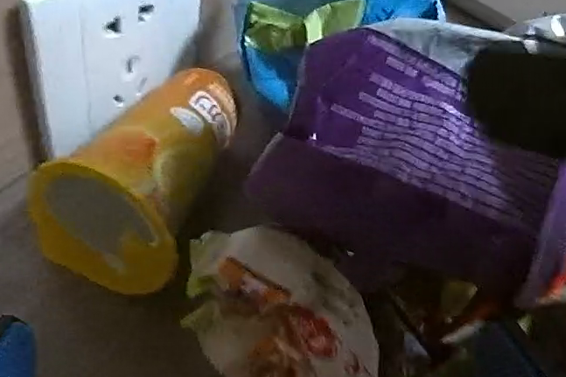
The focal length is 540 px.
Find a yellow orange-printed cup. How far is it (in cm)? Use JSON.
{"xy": [111, 205], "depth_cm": 16.3}
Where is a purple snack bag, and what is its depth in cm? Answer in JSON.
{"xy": [379, 165], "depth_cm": 11.8}
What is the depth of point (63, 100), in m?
0.200
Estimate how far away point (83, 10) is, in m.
0.183
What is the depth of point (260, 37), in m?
0.217
